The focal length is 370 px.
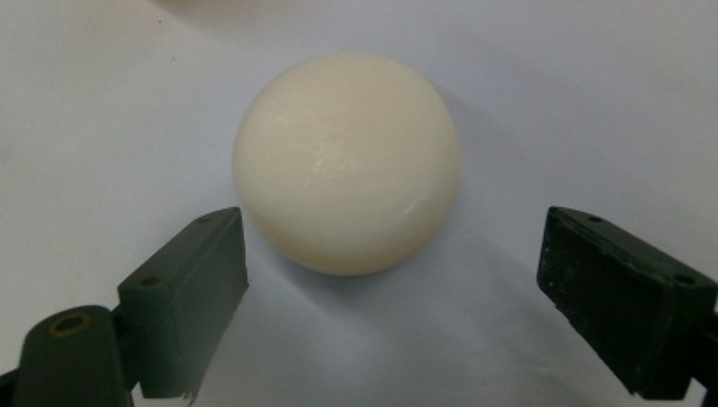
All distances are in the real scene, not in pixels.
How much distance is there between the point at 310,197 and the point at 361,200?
0.53 inches

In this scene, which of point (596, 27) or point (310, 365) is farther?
point (596, 27)

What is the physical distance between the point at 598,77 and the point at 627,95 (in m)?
0.012

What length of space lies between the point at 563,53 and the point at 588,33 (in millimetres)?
15

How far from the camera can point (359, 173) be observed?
0.098 metres

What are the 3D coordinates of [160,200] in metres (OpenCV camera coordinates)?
(-0.078, -0.001, 0.145)

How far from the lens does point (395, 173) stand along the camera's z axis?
9.7cm

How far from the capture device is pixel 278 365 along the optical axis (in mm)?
121

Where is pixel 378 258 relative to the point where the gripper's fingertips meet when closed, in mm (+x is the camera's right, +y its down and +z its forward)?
(-3, 6, -14)

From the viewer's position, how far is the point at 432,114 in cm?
10.3

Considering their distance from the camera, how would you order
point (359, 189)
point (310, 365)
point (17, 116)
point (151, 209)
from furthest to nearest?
point (17, 116) → point (151, 209) → point (310, 365) → point (359, 189)

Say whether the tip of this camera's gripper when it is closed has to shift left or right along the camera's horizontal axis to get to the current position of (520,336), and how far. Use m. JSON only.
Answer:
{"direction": "right", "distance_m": 0.043}

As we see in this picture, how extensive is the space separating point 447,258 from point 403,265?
0.050ft

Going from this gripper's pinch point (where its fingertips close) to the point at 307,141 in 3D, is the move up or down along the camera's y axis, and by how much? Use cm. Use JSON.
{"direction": "up", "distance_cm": 2.6}

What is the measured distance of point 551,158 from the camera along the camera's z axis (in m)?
0.134

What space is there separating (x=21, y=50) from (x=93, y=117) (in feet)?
0.209

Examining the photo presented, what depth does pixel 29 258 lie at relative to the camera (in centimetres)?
14.3

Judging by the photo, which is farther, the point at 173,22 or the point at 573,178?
the point at 173,22

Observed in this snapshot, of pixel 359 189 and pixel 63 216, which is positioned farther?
pixel 63 216

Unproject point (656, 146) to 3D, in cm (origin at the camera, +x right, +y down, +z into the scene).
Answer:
(10.8, -2.1, 13.1)

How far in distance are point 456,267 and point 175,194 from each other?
0.111 metres

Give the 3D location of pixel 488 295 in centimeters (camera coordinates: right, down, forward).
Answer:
(4.3, 3.0, 12.1)

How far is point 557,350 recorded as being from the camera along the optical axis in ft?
0.375

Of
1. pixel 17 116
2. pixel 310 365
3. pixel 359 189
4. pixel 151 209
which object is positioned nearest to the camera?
pixel 359 189

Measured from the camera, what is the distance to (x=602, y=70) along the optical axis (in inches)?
5.63

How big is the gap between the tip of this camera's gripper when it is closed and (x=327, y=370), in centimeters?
5.0

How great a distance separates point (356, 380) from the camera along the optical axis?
0.117 meters
